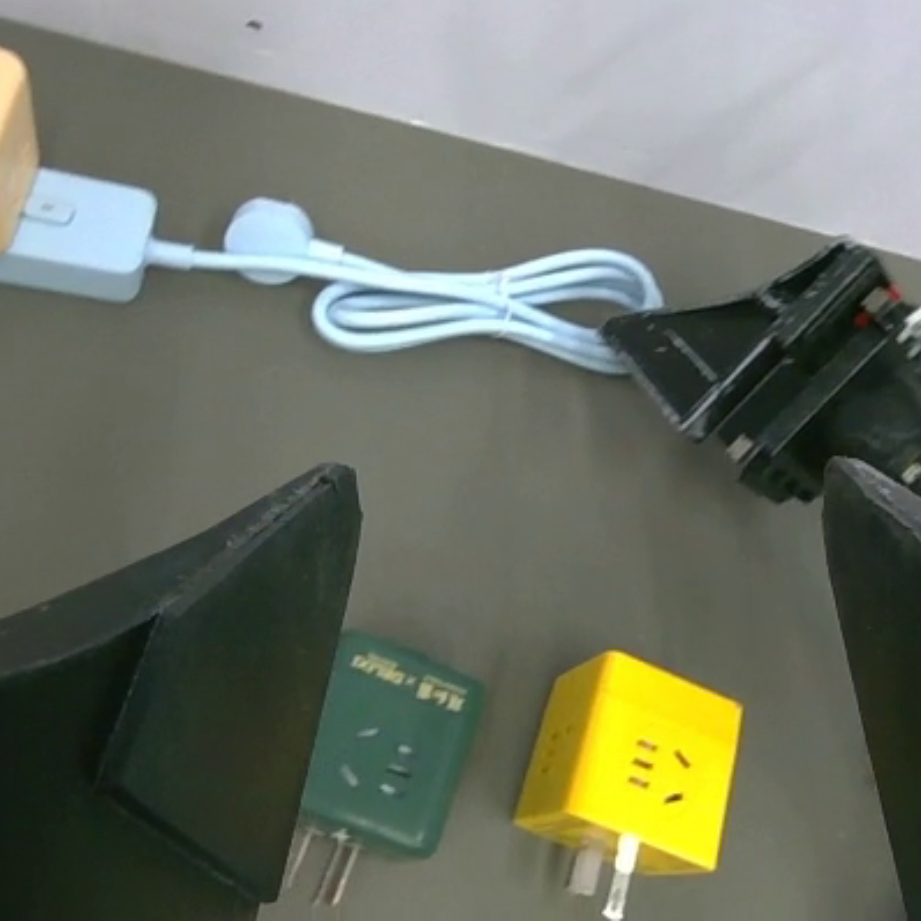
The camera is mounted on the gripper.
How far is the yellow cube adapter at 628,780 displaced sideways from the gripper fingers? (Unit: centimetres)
right 1.5 cm

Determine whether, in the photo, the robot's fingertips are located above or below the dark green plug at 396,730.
above

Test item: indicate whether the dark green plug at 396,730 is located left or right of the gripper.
left

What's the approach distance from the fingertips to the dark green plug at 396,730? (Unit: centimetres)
1.5 cm

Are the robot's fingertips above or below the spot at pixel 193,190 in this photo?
below

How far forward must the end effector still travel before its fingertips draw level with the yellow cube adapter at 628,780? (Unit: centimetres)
0.9 cm

